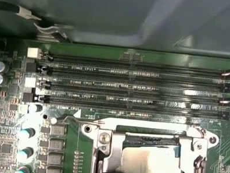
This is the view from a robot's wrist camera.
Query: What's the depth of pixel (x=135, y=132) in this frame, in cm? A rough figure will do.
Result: About 17 centimeters from the camera.
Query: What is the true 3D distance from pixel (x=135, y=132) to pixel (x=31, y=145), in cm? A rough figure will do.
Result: Roughly 8 centimeters in a straight line.
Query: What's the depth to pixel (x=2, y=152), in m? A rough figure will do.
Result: It's about 0.16 meters away.
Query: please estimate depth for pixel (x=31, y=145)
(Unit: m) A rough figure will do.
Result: About 0.16 meters from the camera.
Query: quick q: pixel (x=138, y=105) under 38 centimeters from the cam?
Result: Yes
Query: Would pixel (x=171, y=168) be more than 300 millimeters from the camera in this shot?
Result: No
